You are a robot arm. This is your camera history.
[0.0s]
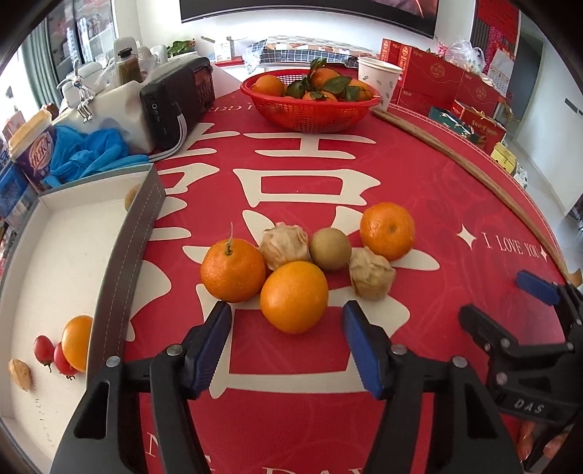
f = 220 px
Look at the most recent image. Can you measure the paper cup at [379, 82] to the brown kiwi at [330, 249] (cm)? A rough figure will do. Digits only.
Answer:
29
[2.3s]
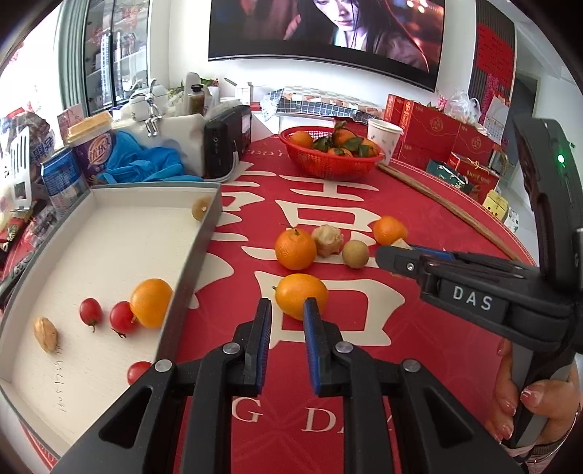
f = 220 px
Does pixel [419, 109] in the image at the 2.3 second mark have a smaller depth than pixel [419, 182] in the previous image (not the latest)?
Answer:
no
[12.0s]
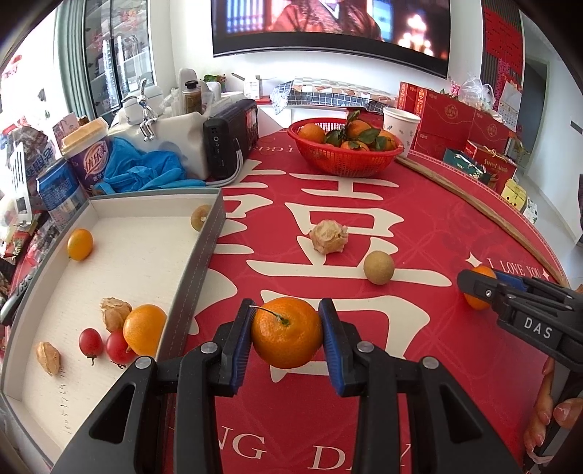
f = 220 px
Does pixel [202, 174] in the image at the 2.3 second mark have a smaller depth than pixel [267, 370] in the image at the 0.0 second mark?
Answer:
no
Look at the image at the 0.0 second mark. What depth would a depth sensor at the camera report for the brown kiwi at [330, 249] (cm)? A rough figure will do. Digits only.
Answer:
12
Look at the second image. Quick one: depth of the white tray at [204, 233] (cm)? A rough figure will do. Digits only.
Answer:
19
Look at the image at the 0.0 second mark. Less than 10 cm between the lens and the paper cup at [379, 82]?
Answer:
no
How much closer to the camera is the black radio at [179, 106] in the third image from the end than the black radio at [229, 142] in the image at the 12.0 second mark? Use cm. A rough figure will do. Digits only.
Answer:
7
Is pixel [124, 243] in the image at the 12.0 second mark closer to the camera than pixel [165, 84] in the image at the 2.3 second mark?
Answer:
yes
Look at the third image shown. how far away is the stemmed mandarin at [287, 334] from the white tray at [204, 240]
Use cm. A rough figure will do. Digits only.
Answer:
11
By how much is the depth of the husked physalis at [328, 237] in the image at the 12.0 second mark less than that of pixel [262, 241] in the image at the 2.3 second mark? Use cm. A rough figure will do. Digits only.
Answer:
4
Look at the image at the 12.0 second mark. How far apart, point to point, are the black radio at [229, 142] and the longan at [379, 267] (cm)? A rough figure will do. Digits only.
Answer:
21
